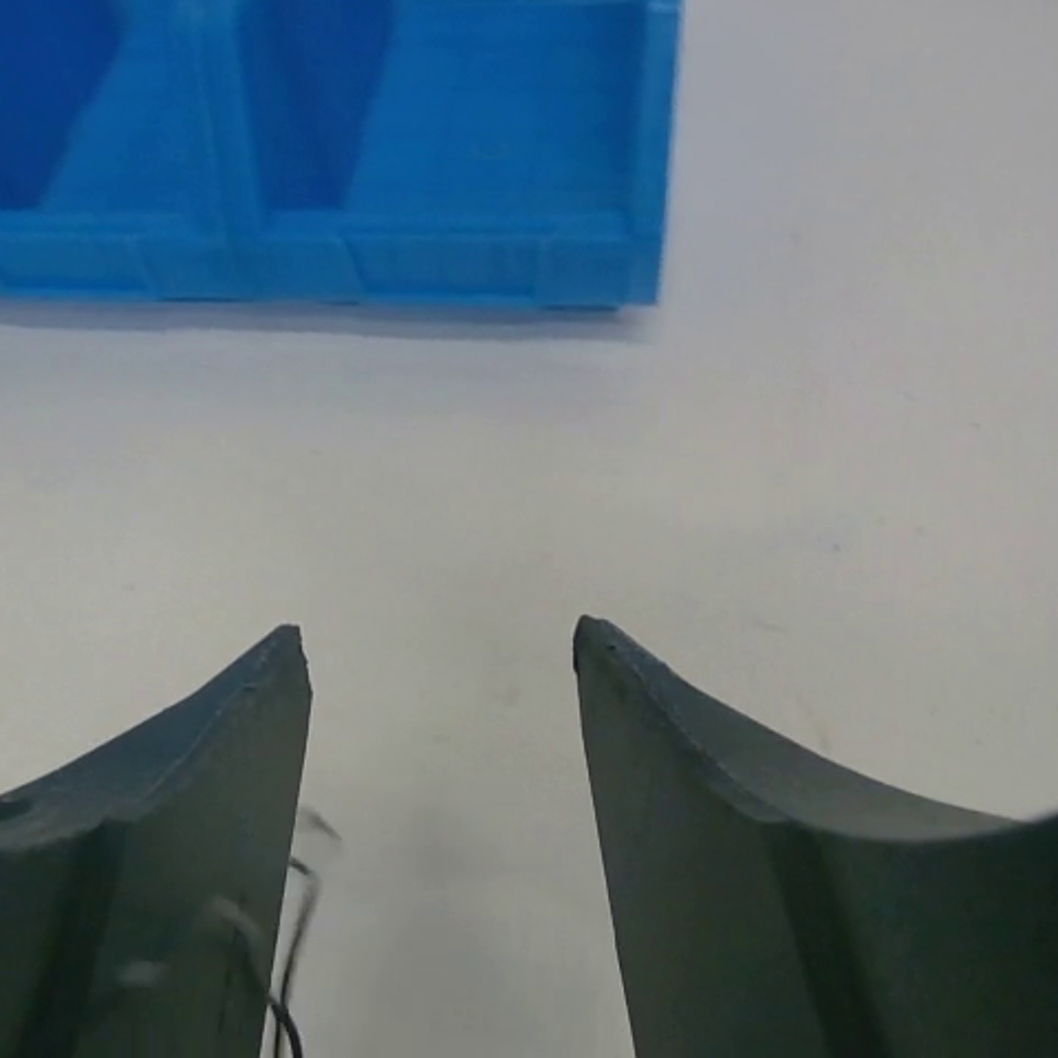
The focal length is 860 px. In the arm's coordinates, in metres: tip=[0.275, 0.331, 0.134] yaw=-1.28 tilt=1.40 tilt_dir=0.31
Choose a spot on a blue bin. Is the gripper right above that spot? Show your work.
Blue bin: pixel (58, 148)
Where the gripper would land: (501, 804)
Offset right in the picture ≈ -0.205 m
Offset up in the picture ≈ 0.316 m
Picture right, in the arm's axes = (cos(yaw), sin(yaw)) = (cos(-1.28), sin(-1.28)) = (0.287, -0.958)
Picture up, in the arm's axes = (-sin(yaw), cos(yaw)) = (0.958, 0.287)
Move = offset right · picture right + offset up · picture up = -0.205 · (0.287, -0.958) + 0.316 · (0.958, 0.287) = (0.244, 0.287) m
Goal = tip + move = (0.275, 0.331) + (0.244, 0.287) = (0.519, 0.618) m
Length of the move = √(0.244² + 0.287²) = 0.377 m
Lined up (within 0.02 m)? 0.377 ≥ 0.02, so no
